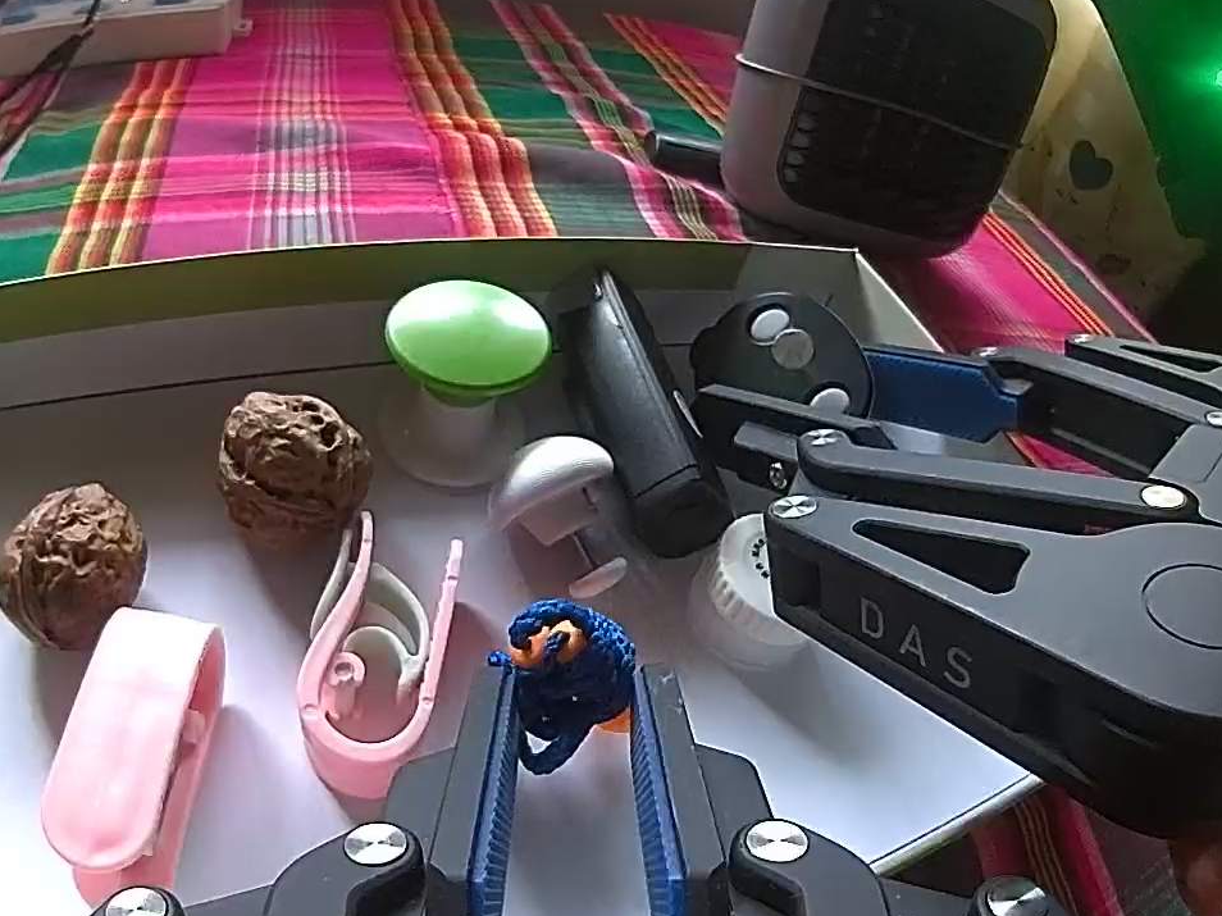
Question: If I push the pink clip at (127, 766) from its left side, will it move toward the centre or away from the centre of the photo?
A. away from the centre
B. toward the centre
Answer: B

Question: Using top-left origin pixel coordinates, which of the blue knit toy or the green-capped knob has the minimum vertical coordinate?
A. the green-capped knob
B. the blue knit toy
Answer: A

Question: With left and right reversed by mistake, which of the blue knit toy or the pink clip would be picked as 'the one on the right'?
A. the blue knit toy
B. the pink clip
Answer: B

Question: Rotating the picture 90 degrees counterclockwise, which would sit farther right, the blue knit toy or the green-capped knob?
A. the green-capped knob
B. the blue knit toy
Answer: B

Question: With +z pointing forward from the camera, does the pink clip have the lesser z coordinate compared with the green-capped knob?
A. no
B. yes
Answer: B

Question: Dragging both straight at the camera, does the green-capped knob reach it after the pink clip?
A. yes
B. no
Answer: A

